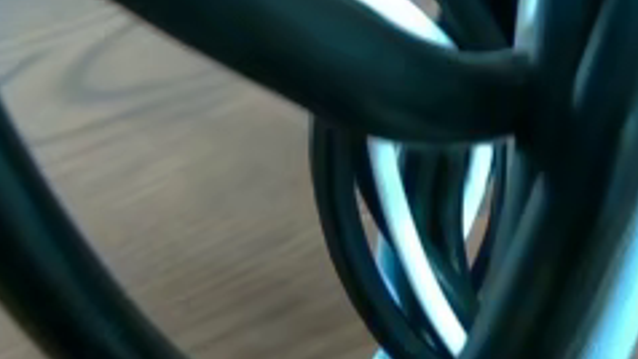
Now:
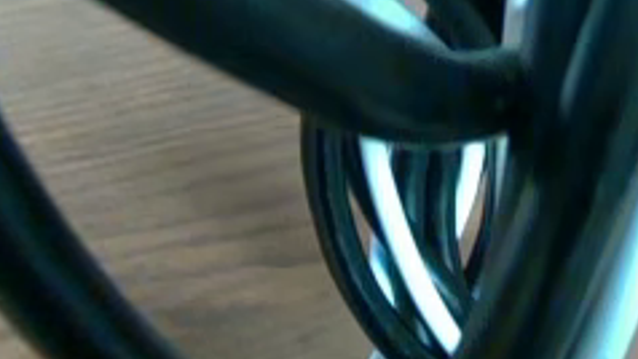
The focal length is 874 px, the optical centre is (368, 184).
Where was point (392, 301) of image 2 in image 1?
on the gripper
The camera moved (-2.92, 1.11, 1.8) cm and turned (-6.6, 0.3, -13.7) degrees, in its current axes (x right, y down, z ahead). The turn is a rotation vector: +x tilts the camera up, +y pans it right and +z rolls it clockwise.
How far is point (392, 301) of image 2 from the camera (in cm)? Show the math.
In image 1: it moves with the camera, so can't triangulate
Depth by eye ≈ 11.5 cm
